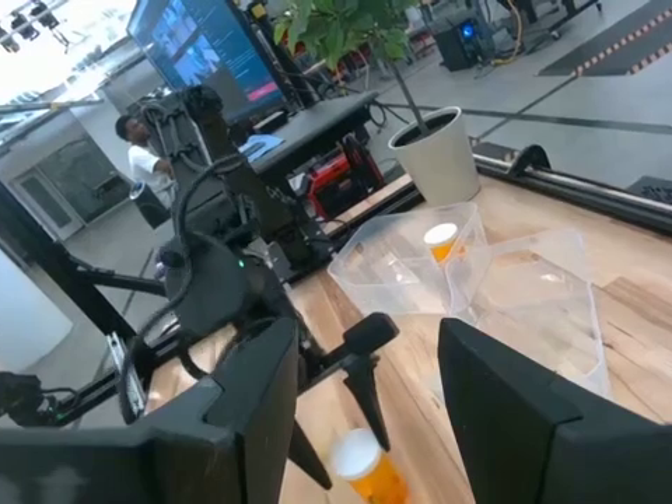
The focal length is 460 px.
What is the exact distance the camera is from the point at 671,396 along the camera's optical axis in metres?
0.356

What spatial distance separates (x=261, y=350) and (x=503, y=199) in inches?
28.03

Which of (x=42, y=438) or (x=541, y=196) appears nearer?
(x=42, y=438)

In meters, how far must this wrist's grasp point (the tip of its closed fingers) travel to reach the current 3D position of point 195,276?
0.245

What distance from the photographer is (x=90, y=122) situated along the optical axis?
4.173 m

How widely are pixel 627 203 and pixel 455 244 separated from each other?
0.211m

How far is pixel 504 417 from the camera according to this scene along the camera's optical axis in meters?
0.071

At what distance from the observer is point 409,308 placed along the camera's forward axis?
0.609 m

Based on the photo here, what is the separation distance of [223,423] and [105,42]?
484.8cm

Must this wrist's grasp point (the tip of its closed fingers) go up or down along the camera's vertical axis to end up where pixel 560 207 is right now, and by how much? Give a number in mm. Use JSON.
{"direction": "up", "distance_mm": 81}

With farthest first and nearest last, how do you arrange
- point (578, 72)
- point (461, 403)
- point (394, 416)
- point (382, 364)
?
point (578, 72)
point (382, 364)
point (394, 416)
point (461, 403)

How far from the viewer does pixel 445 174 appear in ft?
2.454

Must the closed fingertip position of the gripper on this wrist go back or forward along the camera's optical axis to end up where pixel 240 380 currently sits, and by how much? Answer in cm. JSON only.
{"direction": "back", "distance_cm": 3.7}

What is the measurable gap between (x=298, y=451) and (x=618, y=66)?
11.032 ft

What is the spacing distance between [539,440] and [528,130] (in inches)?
120.82

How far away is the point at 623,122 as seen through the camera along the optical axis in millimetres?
2277

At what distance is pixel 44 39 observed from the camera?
12.474ft

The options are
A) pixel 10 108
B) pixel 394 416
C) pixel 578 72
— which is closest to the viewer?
pixel 394 416

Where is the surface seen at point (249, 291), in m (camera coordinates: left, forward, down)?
(0.065, 0.335, 0.030)

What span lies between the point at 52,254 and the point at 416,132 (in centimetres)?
67.0

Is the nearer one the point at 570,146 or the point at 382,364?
the point at 382,364

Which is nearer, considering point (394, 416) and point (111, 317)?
point (394, 416)

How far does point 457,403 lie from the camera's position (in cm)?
9.2

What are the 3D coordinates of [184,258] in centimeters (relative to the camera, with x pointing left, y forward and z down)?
(11.3, 33.1, 0.5)

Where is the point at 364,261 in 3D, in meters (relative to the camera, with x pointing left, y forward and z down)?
(-0.046, 0.738, 0.015)

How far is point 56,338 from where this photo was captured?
3806 millimetres

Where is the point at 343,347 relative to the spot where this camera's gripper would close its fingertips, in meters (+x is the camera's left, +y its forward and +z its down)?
(0.001, 0.275, 0.063)
